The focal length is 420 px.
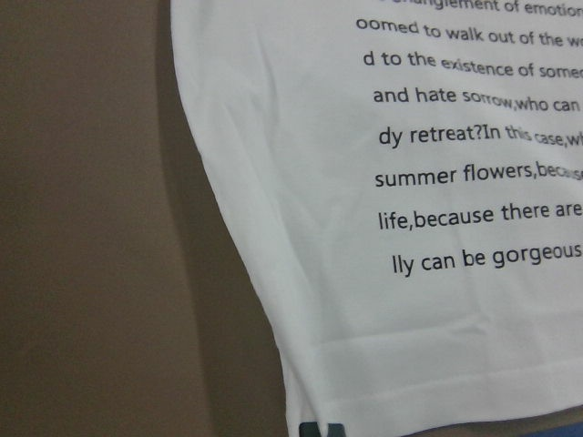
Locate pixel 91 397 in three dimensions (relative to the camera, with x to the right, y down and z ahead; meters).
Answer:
(-0.084, 0.074, 0.176)

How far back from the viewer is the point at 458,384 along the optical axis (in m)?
0.21

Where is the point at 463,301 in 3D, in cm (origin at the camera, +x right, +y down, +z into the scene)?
(8.8, 4.1, 21.7)

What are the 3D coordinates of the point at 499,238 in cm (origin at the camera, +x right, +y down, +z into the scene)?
(11.2, 0.9, 22.8)

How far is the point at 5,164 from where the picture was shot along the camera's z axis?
0.19 metres

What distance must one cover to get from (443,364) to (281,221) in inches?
4.20

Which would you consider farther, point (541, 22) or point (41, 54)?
point (541, 22)

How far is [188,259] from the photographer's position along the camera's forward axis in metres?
0.20

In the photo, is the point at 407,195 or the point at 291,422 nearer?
the point at 291,422

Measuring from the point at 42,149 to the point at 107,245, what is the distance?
5.3cm

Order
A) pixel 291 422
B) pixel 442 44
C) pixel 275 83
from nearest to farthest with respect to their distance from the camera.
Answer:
pixel 291 422 → pixel 275 83 → pixel 442 44

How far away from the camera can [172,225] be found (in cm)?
19.8

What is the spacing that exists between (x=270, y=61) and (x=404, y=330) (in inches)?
6.06

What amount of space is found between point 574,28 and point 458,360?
22.6cm

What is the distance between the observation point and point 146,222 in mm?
195

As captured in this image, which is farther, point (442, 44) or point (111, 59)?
point (442, 44)

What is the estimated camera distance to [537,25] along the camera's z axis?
0.870 ft

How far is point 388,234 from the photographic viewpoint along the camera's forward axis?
0.22m

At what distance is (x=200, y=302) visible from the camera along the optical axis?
19.3cm

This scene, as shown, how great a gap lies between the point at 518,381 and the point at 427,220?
0.304 ft

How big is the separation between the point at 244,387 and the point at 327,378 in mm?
38

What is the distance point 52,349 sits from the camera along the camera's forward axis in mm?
177

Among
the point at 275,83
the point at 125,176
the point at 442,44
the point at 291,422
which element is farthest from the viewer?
the point at 442,44
